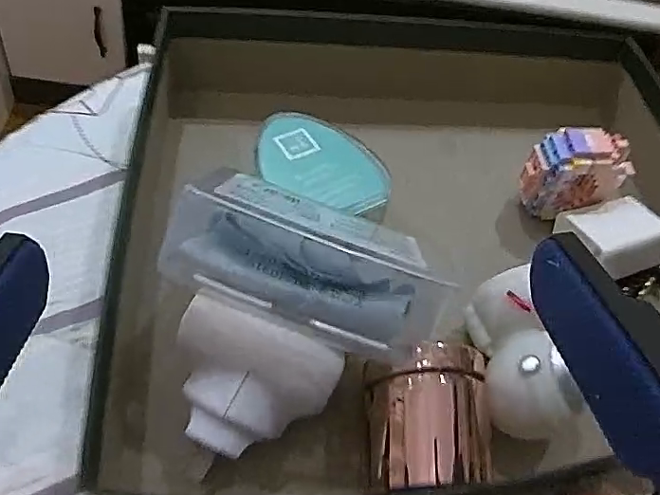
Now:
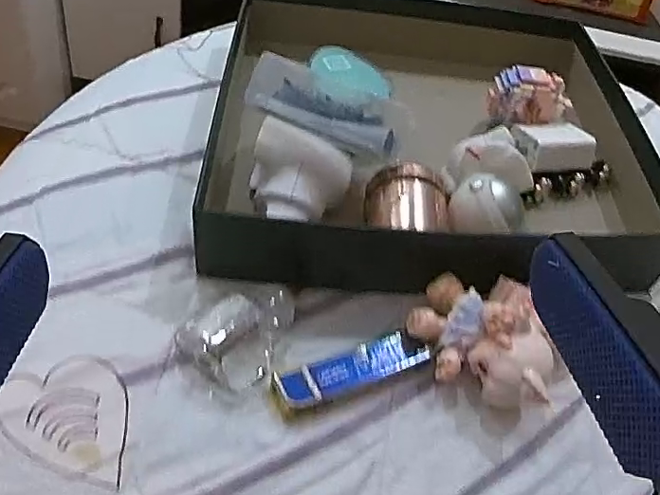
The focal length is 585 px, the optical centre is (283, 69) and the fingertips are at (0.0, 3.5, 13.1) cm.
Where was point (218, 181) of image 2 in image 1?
[127, 368]
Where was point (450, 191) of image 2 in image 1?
[485, 362]
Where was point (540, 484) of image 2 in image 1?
out of view
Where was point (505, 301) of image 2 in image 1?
out of view
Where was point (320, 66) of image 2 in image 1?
[273, 153]
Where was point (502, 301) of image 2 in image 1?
out of view
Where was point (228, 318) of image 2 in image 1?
out of view
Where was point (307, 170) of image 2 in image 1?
[264, 379]
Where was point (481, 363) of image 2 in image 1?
out of view
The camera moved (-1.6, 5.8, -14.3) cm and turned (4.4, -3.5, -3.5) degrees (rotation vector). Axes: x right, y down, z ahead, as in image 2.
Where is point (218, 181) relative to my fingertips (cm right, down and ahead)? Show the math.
Match in image 1: (127, 368)
Lens distortion: too large to triangulate
Depth by eye ≈ 33.4 cm
Right of the camera = (x - centre x) * depth / focal length = (218 - 283) * 33.4 / 585 = -3.7 cm
Down from the camera = (y - centre y) * depth / focal length = (181 - 69) * 33.4 / 585 = 6.4 cm
Offset = (right, down, depth) - fingertips = (-3.7, 6.4, 33.4) - (0.0, 3.5, 13.1) = (-3.7, 2.9, 20.3) cm
Would closing now pinch that exact spot? no
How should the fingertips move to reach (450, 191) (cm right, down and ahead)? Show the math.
Match in image 1: (485, 362)
Lens distortion: too large to triangulate
Depth by eye ≈ 32.7 cm
Right of the camera ≈ 9.8 cm
Down from the camera ≈ 7.1 cm
Offset = (right, down, depth) - fingertips = (9.8, 7.1, 32.7) - (0.0, 3.5, 13.1) = (9.8, 3.6, 19.6) cm
Would closing now pinch that exact spot? no
